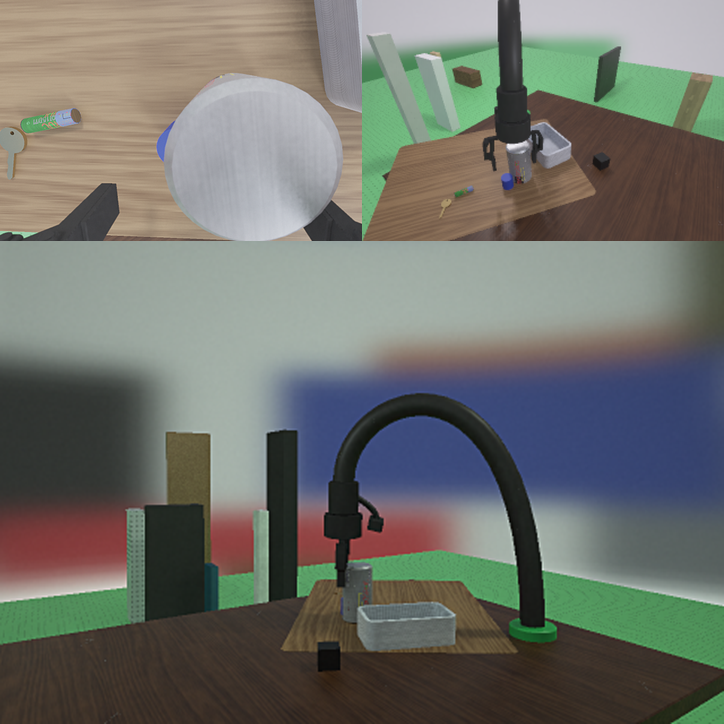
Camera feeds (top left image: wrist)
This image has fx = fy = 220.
What translation of the gripper, in its own frame, lands the fingertips on the battery? -> 13.6 cm left, 2.7 cm up and 7.9 cm forward.
Does aligning the hand with the key involve moving right? Answer yes or no. -> no
What forward advance puts the fingertips level with the key? -> 9.4 cm or so.
